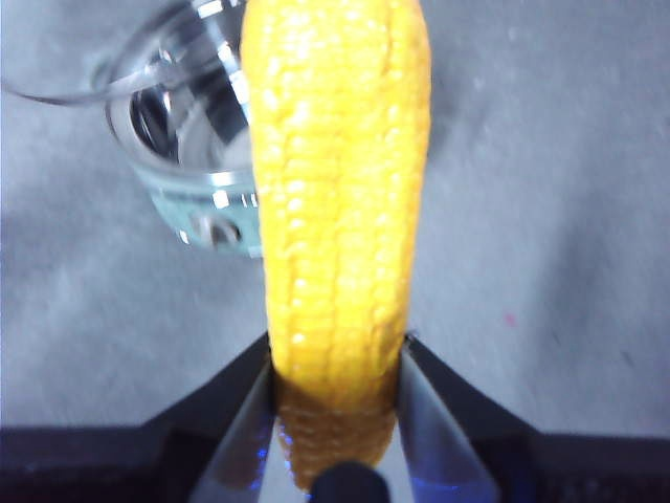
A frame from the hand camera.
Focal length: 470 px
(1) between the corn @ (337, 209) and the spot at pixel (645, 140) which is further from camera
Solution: The spot at pixel (645, 140), by depth.
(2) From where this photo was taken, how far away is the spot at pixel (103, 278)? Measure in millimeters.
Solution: The camera is 473 millimeters from the spot at pixel (103, 278).
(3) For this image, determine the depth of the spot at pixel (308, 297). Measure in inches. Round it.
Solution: About 4 inches.
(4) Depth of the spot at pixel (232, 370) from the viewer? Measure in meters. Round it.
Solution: The depth is 0.10 meters.
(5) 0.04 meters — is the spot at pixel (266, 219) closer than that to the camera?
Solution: no
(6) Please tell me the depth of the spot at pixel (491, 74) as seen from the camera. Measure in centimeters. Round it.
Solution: Estimated at 53 centimeters.
